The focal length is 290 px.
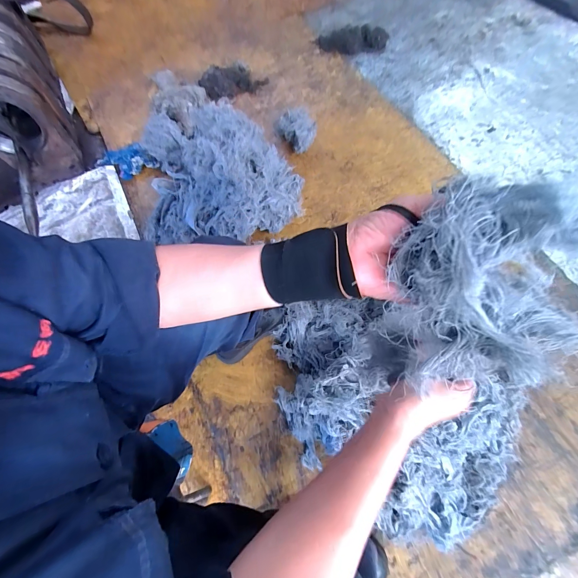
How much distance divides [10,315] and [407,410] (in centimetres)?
34.3

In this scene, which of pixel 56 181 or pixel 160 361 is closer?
pixel 160 361

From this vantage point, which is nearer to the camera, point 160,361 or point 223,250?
point 223,250

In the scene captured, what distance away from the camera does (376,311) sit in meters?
0.69

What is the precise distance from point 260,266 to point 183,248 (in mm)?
95

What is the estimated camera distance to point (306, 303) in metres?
0.80

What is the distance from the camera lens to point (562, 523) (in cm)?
62.6

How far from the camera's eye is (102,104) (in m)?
1.29

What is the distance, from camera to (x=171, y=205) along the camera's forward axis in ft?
2.94

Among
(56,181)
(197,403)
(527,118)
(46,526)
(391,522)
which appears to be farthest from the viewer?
(56,181)

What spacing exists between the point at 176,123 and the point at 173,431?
39.39 inches

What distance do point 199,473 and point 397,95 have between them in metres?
1.34

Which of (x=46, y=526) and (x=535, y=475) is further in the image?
(x=535, y=475)

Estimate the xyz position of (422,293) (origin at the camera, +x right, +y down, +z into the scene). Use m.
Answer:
(0.090, 0.003, 0.197)

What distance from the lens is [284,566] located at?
0.23 metres

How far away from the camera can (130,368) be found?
1.205ft

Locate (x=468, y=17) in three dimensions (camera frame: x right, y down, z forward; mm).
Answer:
(705, -1066, 1149)

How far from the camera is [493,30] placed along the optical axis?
1.12m

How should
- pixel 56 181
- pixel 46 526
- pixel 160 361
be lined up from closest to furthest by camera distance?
pixel 46 526, pixel 160 361, pixel 56 181

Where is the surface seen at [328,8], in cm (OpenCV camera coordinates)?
(17.4, -124.5, 129.4)

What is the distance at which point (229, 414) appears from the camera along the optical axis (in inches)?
29.08

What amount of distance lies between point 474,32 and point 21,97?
63.34 inches

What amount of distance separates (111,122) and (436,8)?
1.40m
